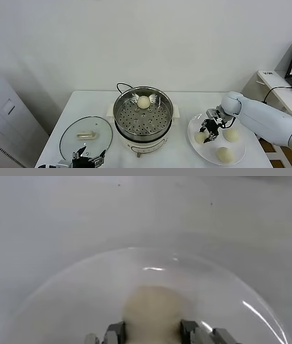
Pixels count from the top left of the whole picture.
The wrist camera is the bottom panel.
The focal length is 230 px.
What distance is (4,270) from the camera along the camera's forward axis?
0.803ft

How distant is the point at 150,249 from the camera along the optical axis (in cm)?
23.9

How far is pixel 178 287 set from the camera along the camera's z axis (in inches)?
9.65

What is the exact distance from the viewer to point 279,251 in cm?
27.8

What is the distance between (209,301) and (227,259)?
0.189ft

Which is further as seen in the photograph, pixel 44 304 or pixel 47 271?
pixel 47 271

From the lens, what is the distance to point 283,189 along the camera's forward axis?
0.296 metres

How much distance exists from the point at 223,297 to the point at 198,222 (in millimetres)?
92

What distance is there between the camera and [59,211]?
10.41 inches

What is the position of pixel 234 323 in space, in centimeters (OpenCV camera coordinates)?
(9.5, 6.8, 24.6)

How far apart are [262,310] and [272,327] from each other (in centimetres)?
2.1

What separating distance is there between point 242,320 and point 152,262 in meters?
0.115

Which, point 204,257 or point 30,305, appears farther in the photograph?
point 204,257

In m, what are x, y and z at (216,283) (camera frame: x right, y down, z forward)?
(0.075, 0.025, 0.247)

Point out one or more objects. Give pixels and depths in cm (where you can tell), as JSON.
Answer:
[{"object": "cream-white baozi", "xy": [152, 305]}, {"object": "white plate", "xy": [56, 316], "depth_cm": 22.7}]

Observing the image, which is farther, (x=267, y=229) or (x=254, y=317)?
(x=267, y=229)

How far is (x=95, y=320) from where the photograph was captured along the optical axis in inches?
9.28

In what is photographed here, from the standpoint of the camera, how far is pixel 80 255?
25.6cm
